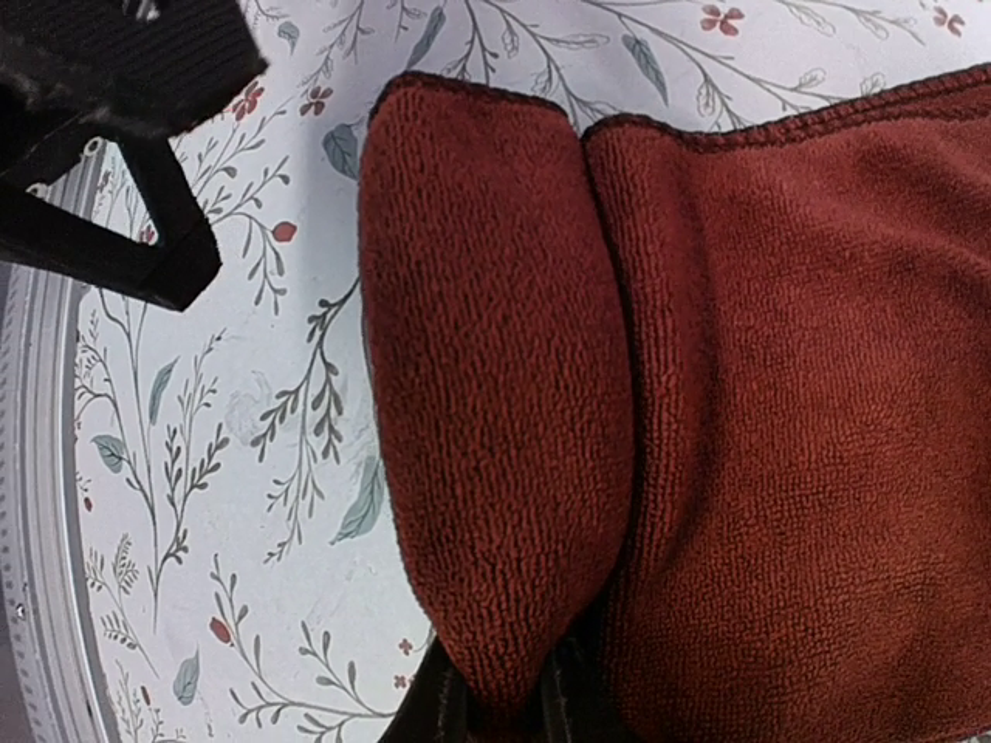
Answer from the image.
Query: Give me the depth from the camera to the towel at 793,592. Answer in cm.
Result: 8.0
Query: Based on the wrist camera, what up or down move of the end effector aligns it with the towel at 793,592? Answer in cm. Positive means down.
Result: -1.6
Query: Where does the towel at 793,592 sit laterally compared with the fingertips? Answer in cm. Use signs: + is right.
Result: 5.2
